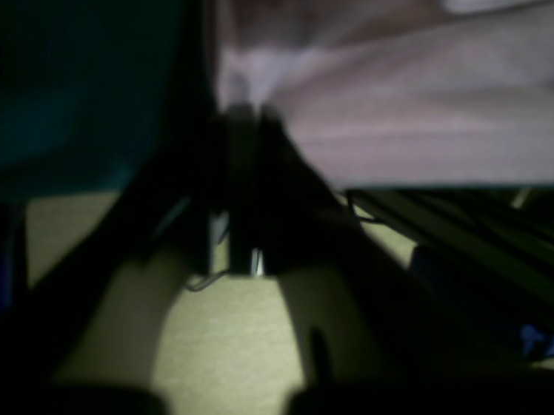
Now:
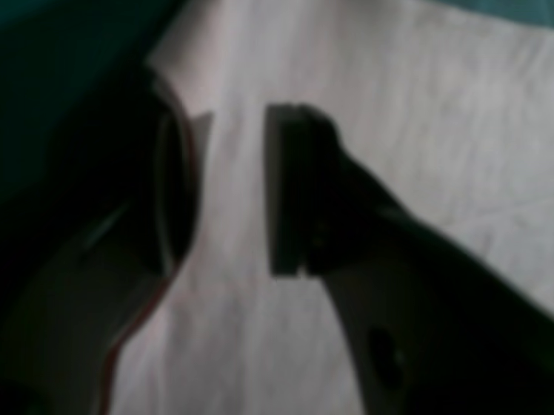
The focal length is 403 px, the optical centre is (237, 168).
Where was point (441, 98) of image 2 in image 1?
out of view
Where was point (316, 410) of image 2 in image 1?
out of view
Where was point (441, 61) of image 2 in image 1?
out of view
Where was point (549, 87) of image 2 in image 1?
out of view
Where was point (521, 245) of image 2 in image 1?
out of view
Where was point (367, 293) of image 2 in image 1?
on the gripper
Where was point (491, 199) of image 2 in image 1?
out of view
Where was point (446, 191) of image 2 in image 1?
out of view
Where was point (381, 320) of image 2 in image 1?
on the gripper
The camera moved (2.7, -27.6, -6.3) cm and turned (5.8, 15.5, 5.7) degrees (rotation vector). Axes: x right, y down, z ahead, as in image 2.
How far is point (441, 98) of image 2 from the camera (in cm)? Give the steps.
In image 1: out of view, so can't triangulate
Estimated depth ≈ 21.5 cm
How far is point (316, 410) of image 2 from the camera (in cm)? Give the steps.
In image 1: out of view, so can't triangulate
Estimated depth ≈ 21.1 cm
